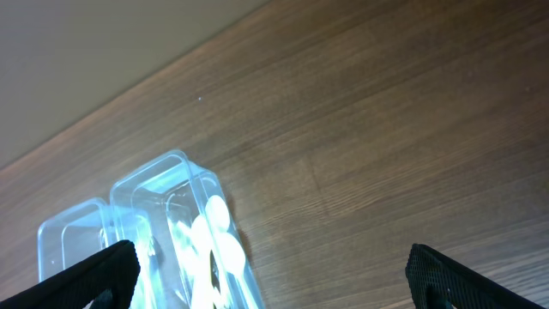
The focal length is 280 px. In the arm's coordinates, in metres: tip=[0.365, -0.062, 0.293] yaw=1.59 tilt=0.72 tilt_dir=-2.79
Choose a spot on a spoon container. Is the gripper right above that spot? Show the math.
Spoon container: pixel (185, 185)
Going straight down, the gripper lands at: (334, 231)
Gap right in the picture ≈ -0.239 m
Gap up in the picture ≈ 0.071 m
Picture right, in the arm's axes = (cos(yaw), sin(yaw)) = (cos(1.59), sin(1.59)) = (-0.019, 1.000)
Picture up, in the arm's axes = (-sin(yaw), cos(yaw)) = (-1.000, -0.019)
Move = gap right × picture right + gap up × picture up = -0.239 × (-0.019, 1.000) + 0.071 × (-1.000, -0.019) = (-0.066, -0.240) m
Goal = tip + move = (0.365, -0.062) + (-0.066, -0.240) = (0.299, -0.302) m
Length of the move = √((-0.066)² + (-0.240)²) = 0.249 m
Lined up (within 0.02 m)? 0.249 ≥ 0.02, so no
